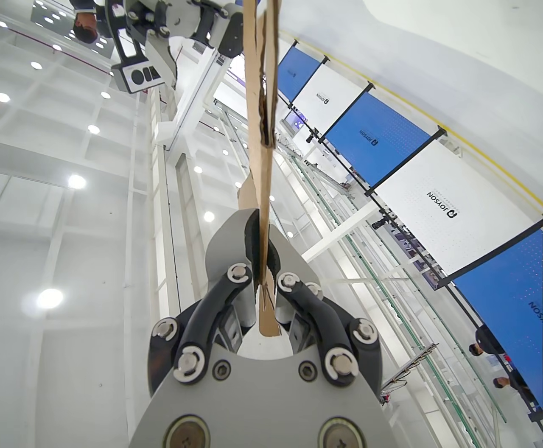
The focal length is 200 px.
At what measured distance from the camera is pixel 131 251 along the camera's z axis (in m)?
6.096

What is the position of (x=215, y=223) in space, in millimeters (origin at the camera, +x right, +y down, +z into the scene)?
(-1757, -204, 7299)

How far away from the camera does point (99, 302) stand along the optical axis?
5009mm

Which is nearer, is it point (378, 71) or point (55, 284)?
point (378, 71)

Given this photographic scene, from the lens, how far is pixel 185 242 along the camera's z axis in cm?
685.6

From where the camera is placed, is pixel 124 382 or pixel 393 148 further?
pixel 124 382

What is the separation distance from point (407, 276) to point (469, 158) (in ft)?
23.691

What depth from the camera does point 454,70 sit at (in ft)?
4.441

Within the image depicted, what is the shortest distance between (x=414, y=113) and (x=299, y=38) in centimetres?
300.4

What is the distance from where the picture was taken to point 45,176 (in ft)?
18.208

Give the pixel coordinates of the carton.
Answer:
(260, 128)

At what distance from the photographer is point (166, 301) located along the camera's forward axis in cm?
483.6

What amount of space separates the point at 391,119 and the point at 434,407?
24.936 ft

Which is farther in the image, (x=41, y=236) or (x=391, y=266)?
(x=391, y=266)

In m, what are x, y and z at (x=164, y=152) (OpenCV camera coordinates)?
(-4.214, -3.265, 8.423)

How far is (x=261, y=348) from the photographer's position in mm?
5355

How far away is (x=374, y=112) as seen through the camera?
9.772 feet

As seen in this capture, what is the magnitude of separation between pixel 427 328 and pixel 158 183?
35.269 feet
